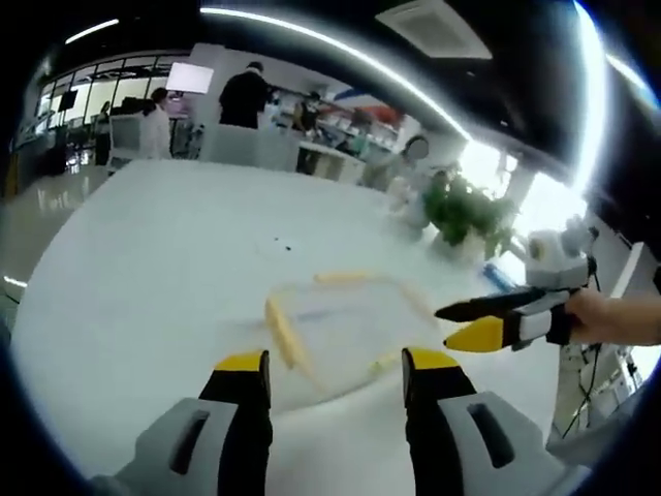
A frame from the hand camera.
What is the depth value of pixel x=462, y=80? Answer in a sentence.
It's 2.46 m away.
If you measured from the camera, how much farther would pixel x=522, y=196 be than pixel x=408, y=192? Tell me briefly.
2.62 m, approximately.
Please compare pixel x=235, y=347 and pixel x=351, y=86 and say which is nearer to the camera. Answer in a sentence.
The closer one is pixel x=235, y=347.
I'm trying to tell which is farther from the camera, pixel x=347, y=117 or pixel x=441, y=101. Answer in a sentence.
Pixel x=347, y=117, it's more distant.
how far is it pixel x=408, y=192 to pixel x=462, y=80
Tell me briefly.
Looks like 3.61 m.
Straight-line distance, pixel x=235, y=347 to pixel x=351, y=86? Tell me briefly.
5.29 m or so.
